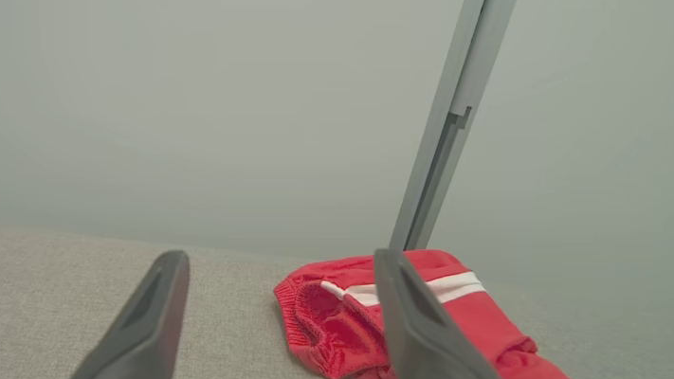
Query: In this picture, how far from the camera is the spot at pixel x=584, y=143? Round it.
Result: 79 centimetres
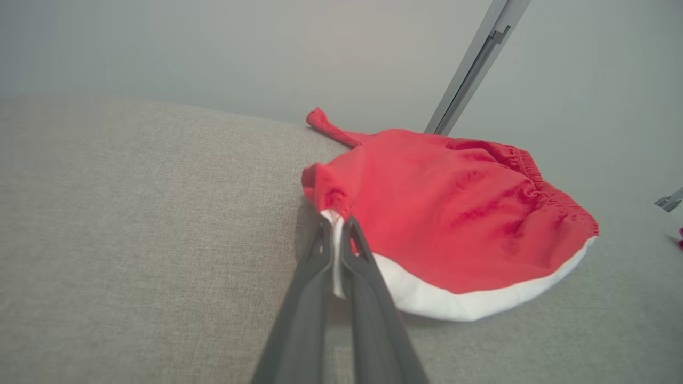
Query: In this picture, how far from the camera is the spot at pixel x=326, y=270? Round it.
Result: 8 centimetres
